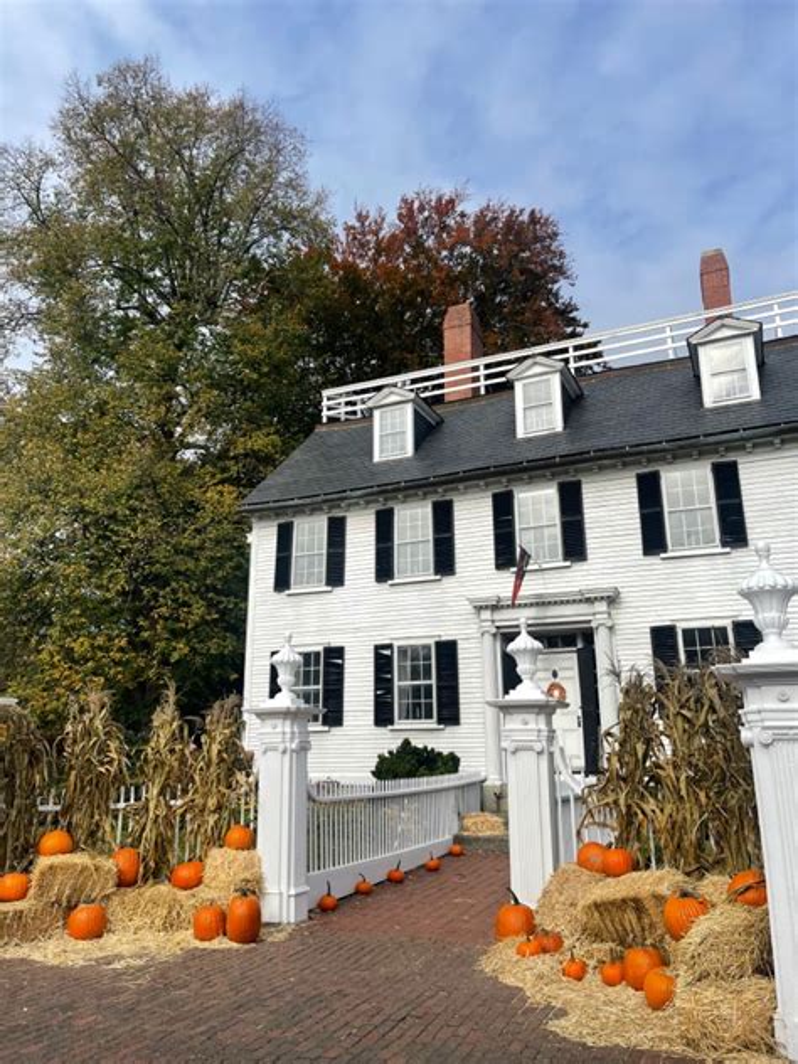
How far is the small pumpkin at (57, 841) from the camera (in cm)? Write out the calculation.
Edges: (37, 845), (74, 845)
Actual size ~ 32.6 cm
Size in pixels = 74 - 37 = 37 px
Focal length ~ 740 px
Distance = focal length * actual size / size in pixels = 740 * 32.6 / 37 = 652.0 cm
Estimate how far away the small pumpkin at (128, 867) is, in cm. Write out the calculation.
Edges: (126, 846), (126, 887)
Actual size ~ 36.2 cm
Size in pixels = 887 - 846 = 41 px
Distance = focal length * actual size / size in pixels = 740 * 36.2 / 41 = 653.4 cm
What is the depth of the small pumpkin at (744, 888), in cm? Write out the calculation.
Edges: (727, 889), (766, 889)
Actual size ~ 23.0 cm
Size in pixels = 766 - 727 = 39 px
Distance = focal length * actual size / size in pixels = 740 * 23.0 / 39 = 436.4 cm
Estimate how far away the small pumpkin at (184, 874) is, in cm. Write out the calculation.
Edges: (169, 876), (203, 876)
Actual size ~ 29.4 cm
Size in pixels = 203 - 169 = 34 px
Distance = focal length * actual size / size in pixels = 740 * 29.4 / 34 = 639.9 cm
